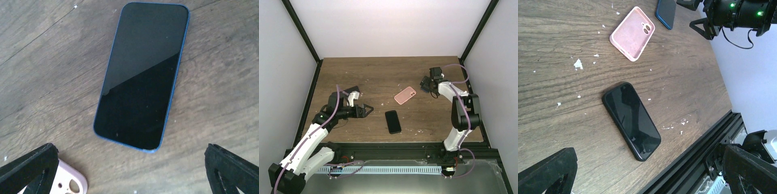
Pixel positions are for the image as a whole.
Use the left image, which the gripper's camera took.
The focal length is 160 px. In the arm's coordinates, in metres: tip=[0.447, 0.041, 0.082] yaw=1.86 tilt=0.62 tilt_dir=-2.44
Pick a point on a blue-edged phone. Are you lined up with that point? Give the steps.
Blue-edged phone: at (141, 77)
Going straight down, the gripper lands at: (147, 141)
Error right in the picture ~ -0.005 m
Error up in the picture ~ 0.061 m
Picture right, in the arm's axes = (cos(yaw), sin(yaw)) = (cos(1.86), sin(1.86)) = (-0.285, 0.958)
Picture up, in the arm's axes = (-sin(yaw), cos(yaw)) = (-0.958, -0.285)
Move = error right * picture right + error up * picture up = -0.005 * (-0.285, 0.958) + 0.061 * (-0.958, -0.285) = (-0.057, -0.022) m
Goal = tip + move = (0.447, 0.041) + (-0.057, -0.022) = (0.390, 0.019) m
Distance to move = sqrt((-0.057)**2 + (-0.022)**2) = 0.061 m
Lined up (within 0.02 m)? 0.061 >= 0.02, so no
